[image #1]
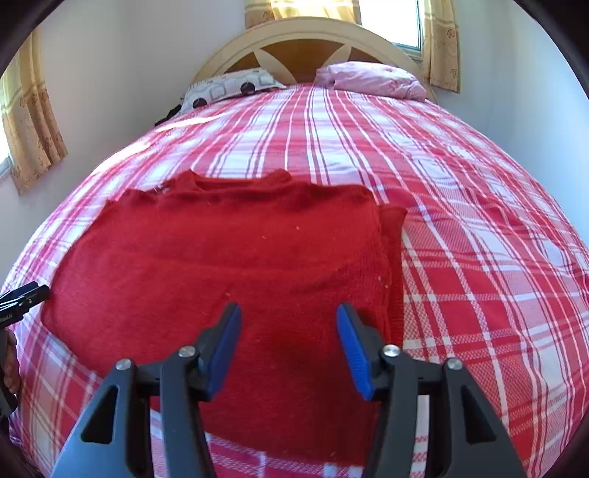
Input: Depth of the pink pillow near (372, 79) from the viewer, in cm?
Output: around 83.5 cm
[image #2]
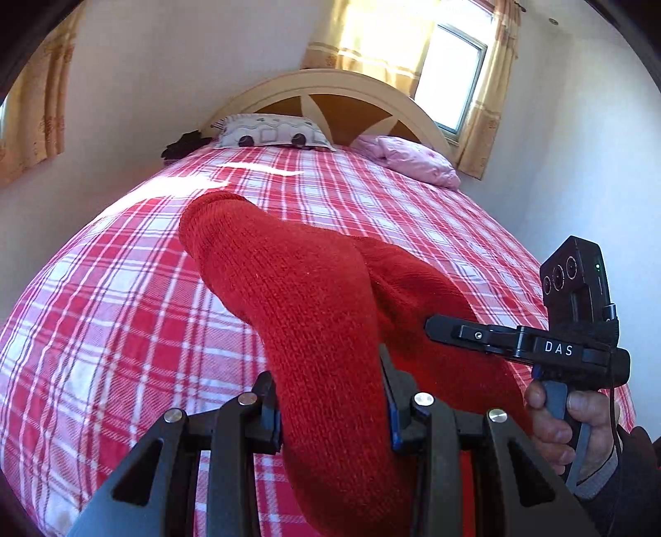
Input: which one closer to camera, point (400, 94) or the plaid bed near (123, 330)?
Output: the plaid bed near (123, 330)
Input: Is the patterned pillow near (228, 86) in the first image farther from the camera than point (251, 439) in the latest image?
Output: yes
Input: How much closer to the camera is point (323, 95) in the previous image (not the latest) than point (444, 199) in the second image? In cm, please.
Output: 25.2 cm
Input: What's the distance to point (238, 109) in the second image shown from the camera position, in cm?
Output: around 128.2 cm
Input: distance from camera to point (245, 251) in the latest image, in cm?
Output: around 11.3 cm
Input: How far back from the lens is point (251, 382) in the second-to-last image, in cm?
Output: around 11.3 cm
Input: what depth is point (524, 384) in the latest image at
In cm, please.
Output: around 27.6 cm
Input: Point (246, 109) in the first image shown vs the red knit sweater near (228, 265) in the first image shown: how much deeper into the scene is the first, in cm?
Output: around 51.6 cm
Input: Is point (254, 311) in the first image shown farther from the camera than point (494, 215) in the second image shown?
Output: no
